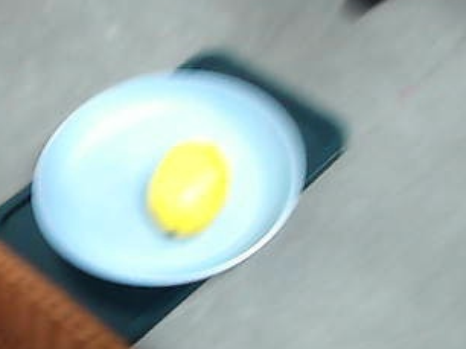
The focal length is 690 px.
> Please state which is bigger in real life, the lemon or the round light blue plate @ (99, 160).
the round light blue plate
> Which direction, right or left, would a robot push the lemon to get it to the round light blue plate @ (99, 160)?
left
